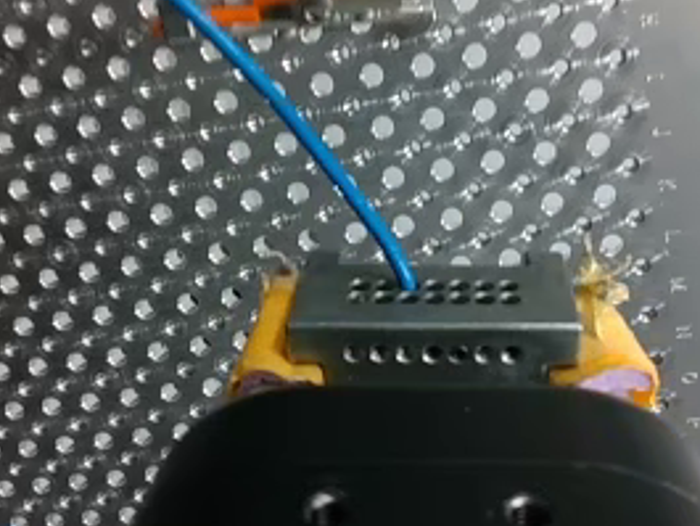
How far off is the spot at x=27, y=366 from whoever took this picture?
about 393 mm

How far off is the spot at x=80, y=59 from whoever took this picture?
about 341 mm

For this image, determine the depth of the spot at x=503, y=199.
about 338 mm

Estimate the true distance between the spot at x=191, y=88 and the spot at x=606, y=207.
about 180 mm

Can you estimate how far the spot at x=80, y=59 is from the spot at x=286, y=239?
about 110 mm

Estimate the camera's range to the spot at x=154, y=239.
about 360 mm

